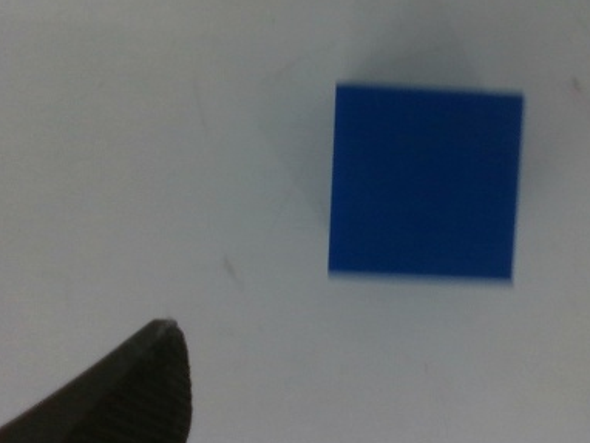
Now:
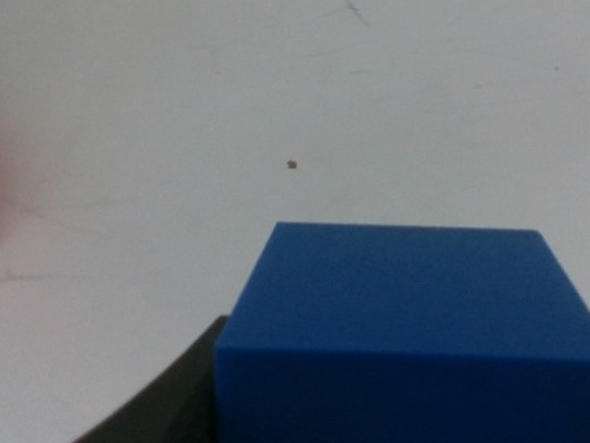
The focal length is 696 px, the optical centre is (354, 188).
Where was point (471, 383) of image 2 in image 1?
moved
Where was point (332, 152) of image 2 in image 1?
hidden
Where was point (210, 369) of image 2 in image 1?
on the gripper
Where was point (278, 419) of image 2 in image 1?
moved
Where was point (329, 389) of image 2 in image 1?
moved
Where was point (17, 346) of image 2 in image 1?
out of view
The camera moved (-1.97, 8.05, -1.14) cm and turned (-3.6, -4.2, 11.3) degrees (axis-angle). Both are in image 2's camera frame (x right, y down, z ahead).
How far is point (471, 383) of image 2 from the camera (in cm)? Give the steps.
Match in image 1: it moved, so can't triangulate
Estimated depth ≈ 8.6 cm
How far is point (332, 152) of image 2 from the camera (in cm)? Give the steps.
Match in image 1: hidden, so can't triangulate
Estimated depth ≈ 26.1 cm
